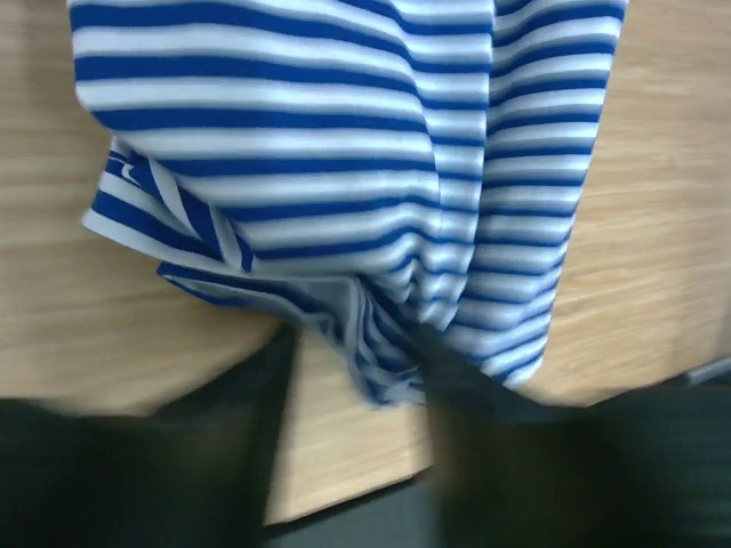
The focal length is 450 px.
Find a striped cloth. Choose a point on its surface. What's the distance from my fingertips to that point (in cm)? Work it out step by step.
Where the fingertips would meet: pixel (356, 331), depth ≈ 14.9 cm
Striped cloth: pixel (359, 170), depth ≈ 9.8 cm
Ahead = object depth - fingertip depth = 9.8 - 14.9 = -5.1 cm
Right of the fingertips ≈ 0.2 cm
Down from the fingertips ≈ -4.1 cm
Total distance = √(ahead² + right² + down²) = √((-5.1)² + 0.2² + (-4.1)²) = 6.5 cm
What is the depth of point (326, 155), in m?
0.094
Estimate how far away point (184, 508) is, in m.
0.056
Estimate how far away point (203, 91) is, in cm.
8.4
